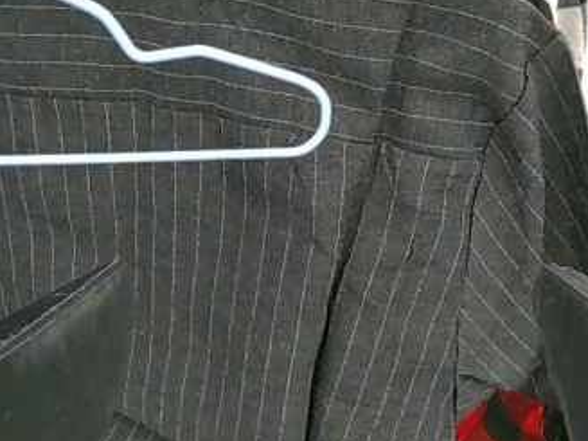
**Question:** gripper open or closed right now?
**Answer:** The gripper is open.

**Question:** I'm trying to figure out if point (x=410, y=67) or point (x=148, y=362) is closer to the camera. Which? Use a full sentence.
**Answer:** When point (x=410, y=67) and point (x=148, y=362) are compared by distance to the camera, the closer is point (x=410, y=67).

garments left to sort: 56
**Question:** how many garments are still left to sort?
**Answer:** There are 56 garments left to sort.

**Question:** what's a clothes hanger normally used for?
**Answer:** It's used for hanging up clothes.

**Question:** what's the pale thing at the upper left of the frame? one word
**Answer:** Hanger

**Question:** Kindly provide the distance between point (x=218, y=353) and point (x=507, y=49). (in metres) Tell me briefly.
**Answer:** distance from point (x=218, y=353) to point (x=507, y=49) is roughly 0.192 m

